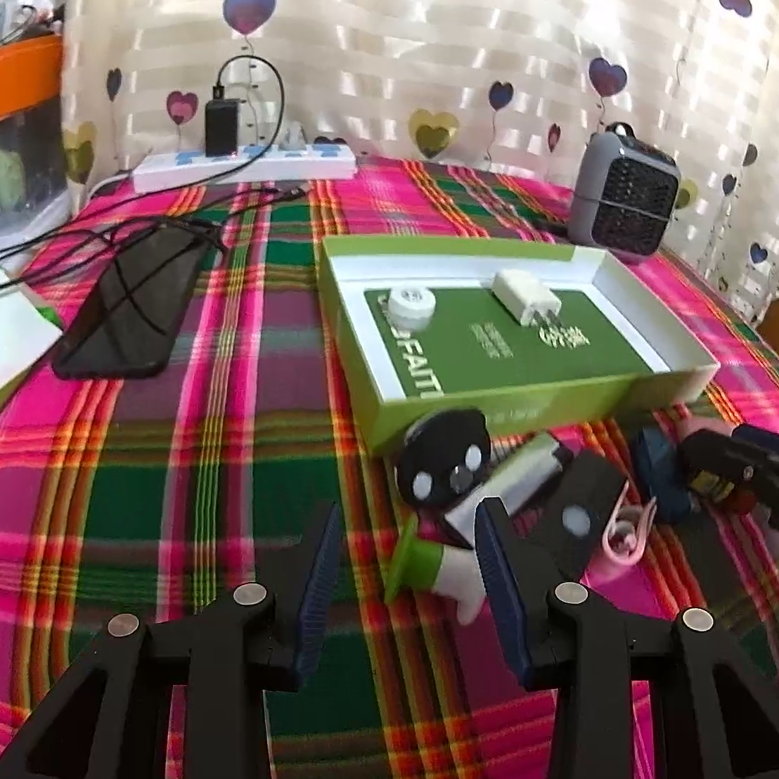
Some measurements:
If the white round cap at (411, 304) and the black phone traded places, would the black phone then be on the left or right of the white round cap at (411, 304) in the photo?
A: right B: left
A
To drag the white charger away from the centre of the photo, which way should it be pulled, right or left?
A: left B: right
B
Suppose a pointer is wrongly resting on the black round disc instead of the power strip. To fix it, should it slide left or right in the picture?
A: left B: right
A
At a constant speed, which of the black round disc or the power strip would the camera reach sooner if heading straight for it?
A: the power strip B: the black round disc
B
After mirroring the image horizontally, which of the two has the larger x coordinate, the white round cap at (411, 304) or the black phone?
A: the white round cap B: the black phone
B
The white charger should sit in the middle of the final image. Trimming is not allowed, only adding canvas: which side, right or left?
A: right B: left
A
